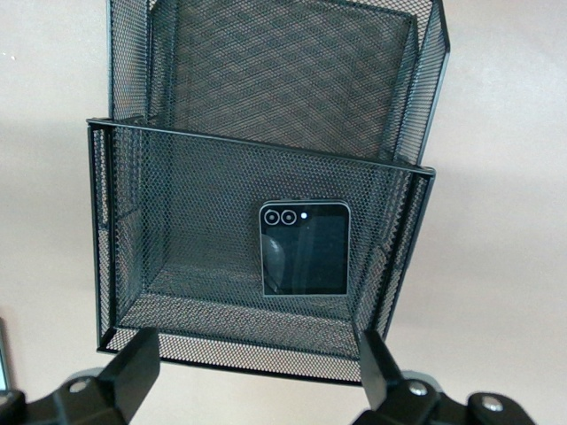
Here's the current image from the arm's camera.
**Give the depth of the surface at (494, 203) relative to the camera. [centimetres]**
40.8 centimeters

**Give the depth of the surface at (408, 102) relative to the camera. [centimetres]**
32.1 centimeters

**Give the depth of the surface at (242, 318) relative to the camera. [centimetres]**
36.3 centimeters

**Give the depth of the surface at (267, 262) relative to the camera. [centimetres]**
28.4 centimeters

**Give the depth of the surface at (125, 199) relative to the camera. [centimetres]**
30.0 centimeters

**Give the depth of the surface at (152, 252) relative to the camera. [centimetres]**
38.1 centimeters

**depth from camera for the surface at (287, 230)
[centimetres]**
27.5 centimeters

